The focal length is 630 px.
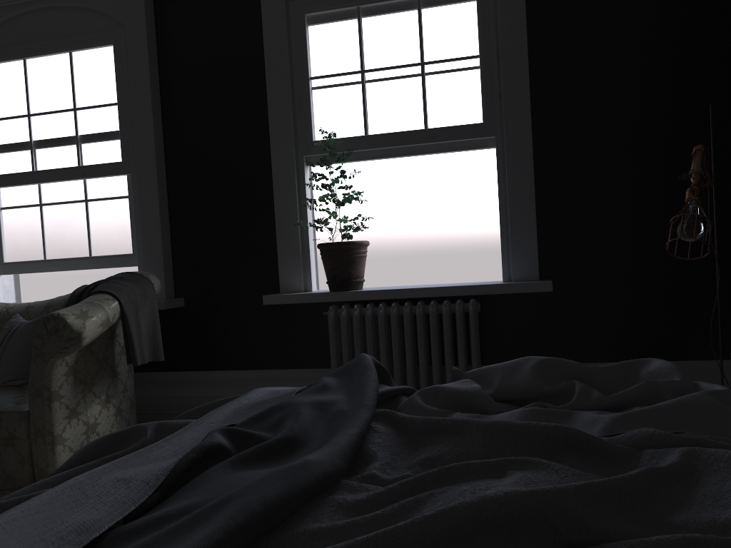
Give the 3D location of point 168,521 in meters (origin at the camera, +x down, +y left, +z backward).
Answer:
(0.38, 0.32, -1.03)

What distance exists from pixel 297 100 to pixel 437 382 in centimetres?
224

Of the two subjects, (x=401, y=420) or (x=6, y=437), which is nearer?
(x=401, y=420)

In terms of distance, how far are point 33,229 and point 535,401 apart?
4821 millimetres

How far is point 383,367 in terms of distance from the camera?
82.6 inches

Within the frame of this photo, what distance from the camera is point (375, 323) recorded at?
14.6 feet

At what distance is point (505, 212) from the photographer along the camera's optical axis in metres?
4.31

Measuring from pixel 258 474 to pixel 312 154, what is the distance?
3.63 meters

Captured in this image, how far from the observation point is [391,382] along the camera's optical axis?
210cm

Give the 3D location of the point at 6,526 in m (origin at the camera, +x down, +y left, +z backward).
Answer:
(0.35, 0.52, -0.92)

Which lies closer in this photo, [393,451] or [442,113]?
[393,451]

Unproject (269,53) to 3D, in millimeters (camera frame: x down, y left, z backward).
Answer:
(-1689, 694, -4575)

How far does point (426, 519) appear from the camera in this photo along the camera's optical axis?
36.0 inches

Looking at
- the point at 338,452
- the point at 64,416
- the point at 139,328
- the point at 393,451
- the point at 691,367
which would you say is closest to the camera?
the point at 338,452

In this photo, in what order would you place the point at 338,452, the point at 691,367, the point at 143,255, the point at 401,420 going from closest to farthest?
the point at 338,452 → the point at 401,420 → the point at 691,367 → the point at 143,255

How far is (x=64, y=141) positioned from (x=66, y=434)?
2.66m

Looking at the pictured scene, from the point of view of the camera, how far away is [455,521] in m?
0.92

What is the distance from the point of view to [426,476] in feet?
3.85

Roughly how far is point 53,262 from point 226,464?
14.9 feet

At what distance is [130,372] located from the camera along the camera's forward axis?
4.08 m

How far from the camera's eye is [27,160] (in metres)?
5.14

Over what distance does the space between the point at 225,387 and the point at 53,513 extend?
156 inches

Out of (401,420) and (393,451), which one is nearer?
(393,451)
